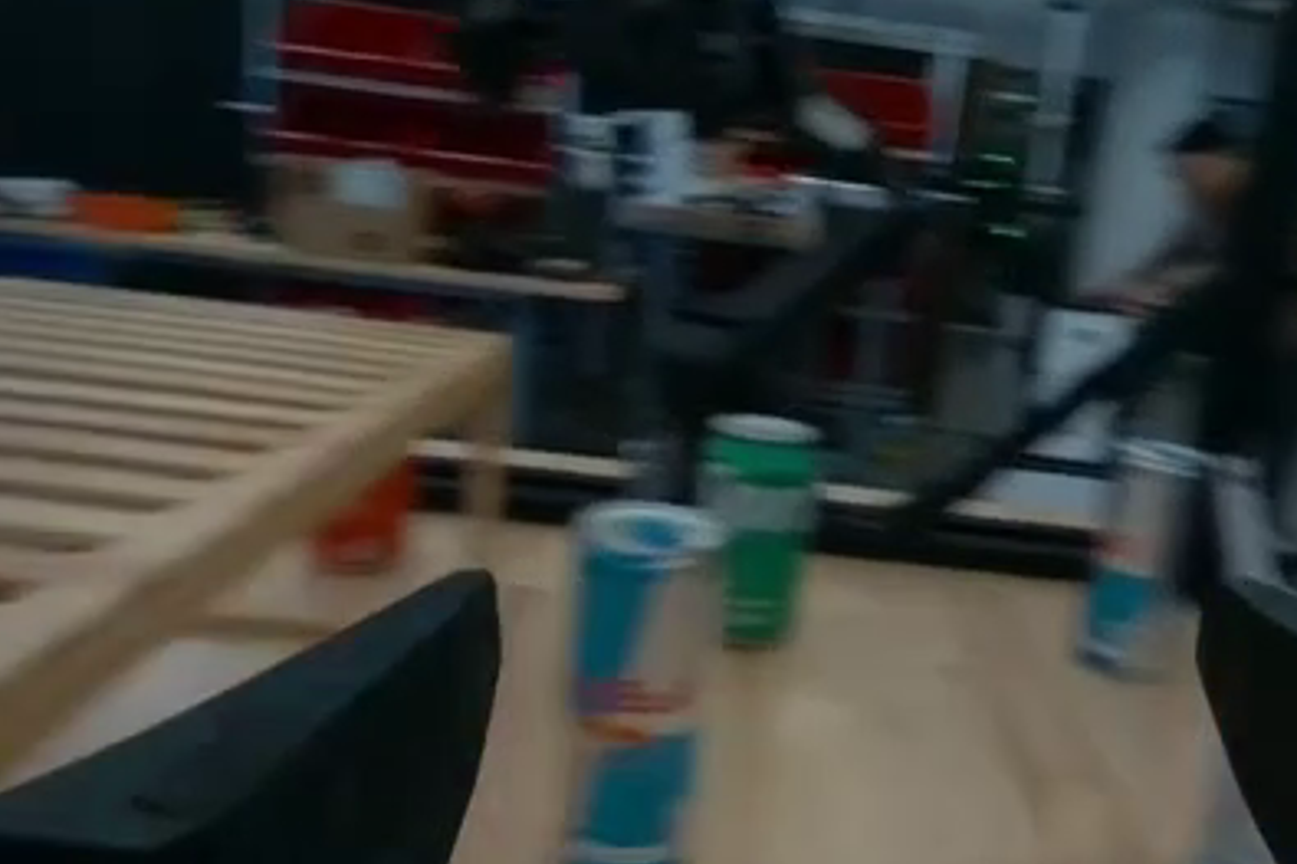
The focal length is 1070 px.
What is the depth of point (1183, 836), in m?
0.48
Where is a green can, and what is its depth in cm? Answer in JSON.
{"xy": [756, 454], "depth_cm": 59.9}
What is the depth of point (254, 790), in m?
0.06
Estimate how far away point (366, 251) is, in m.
2.86
